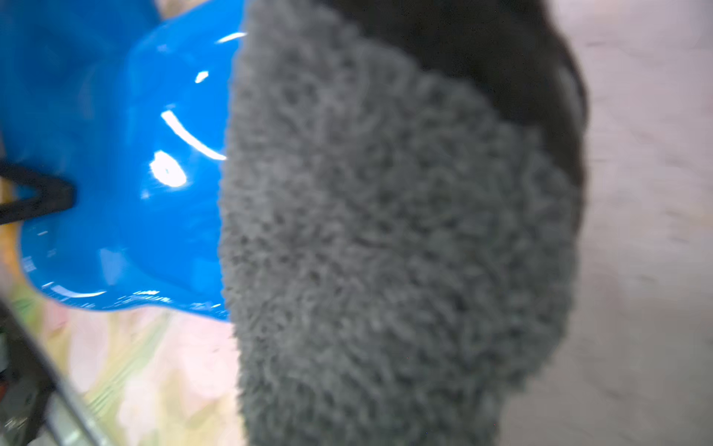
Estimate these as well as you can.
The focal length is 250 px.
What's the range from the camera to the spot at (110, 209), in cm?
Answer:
18 cm, roughly.
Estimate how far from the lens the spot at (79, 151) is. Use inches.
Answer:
I'd say 7 in.
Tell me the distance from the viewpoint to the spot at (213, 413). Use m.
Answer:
Somewhere near 0.16 m.
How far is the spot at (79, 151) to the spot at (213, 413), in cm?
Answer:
Roughly 19 cm in a straight line.
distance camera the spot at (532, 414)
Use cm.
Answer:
About 10 cm from the camera.
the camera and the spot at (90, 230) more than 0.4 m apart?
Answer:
No
